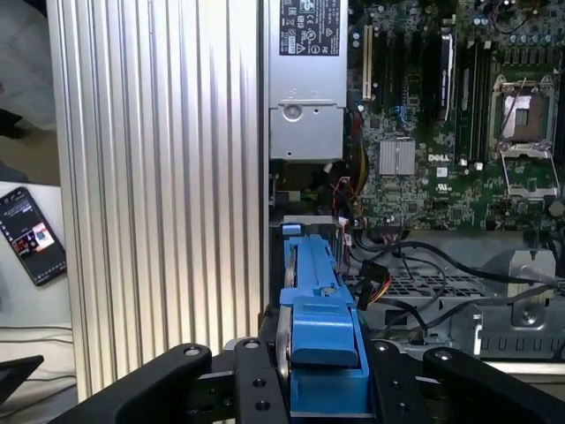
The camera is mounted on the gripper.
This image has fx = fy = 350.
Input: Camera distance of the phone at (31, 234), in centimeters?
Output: It's roughly 57.5 centimeters from the lens.
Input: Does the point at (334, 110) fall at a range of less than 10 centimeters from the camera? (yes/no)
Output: No.
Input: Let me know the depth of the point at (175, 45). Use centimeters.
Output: 45.2 centimeters.
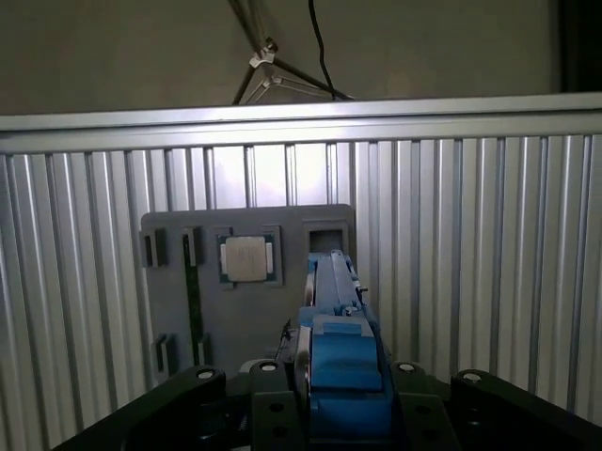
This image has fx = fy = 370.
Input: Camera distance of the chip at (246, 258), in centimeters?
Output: It's roughly 34.5 centimeters from the lens.
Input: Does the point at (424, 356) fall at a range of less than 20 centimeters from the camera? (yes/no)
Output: No.
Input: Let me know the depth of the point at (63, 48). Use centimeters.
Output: 110.9 centimeters.
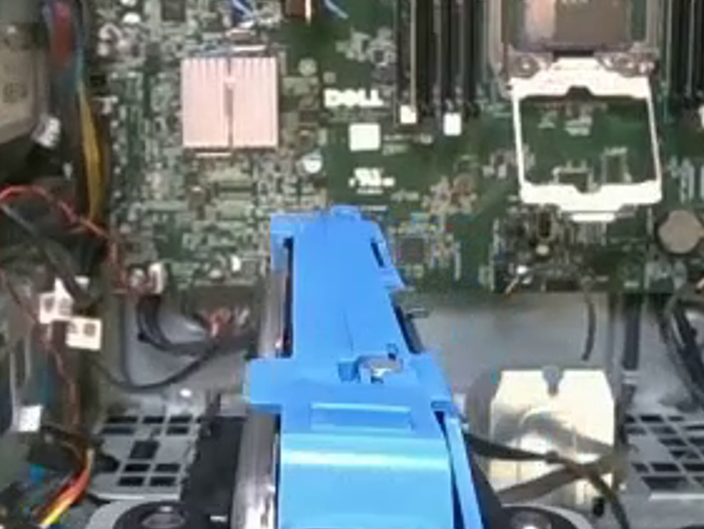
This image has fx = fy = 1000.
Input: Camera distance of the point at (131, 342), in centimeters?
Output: It's roughly 48.9 centimeters from the lens.
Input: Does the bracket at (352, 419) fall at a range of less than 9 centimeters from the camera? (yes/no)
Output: No.
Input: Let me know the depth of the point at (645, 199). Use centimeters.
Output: 44.8 centimeters.
